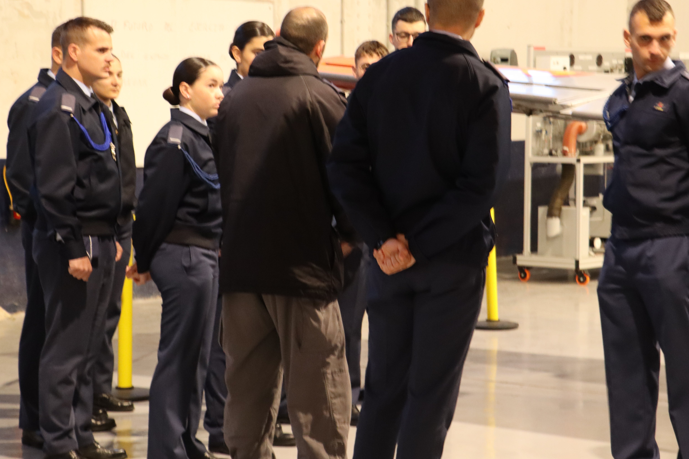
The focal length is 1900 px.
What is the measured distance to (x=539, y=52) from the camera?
64.1ft

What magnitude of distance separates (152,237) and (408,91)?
2.30 metres

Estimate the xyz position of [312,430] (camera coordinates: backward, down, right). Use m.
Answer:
(-6.74, 0.71, -0.11)

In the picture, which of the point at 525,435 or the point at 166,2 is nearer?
the point at 525,435

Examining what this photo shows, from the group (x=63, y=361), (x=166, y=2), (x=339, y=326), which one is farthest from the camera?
(x=166, y=2)

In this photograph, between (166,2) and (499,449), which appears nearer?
(499,449)

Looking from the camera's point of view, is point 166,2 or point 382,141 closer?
point 382,141

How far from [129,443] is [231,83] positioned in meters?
1.87

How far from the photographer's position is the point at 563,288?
1844cm

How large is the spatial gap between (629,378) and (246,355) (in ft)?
5.79

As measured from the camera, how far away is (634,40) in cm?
766

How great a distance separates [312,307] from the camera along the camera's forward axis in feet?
21.8

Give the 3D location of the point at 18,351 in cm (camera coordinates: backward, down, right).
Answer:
(-1235, 79, -212)

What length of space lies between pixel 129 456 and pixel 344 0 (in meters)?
11.1

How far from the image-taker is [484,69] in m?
5.74

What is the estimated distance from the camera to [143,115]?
54.2 ft

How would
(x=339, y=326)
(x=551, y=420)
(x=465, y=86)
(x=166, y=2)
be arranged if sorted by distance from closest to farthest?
(x=465, y=86)
(x=339, y=326)
(x=551, y=420)
(x=166, y=2)

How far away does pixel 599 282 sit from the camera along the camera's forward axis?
25.3 feet

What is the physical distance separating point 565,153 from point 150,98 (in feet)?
15.5

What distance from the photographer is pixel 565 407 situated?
1035 cm

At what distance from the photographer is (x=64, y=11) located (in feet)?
50.4

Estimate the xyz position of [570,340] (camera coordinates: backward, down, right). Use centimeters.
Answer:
(-1381, 81, 164)

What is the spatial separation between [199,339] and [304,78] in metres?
1.57
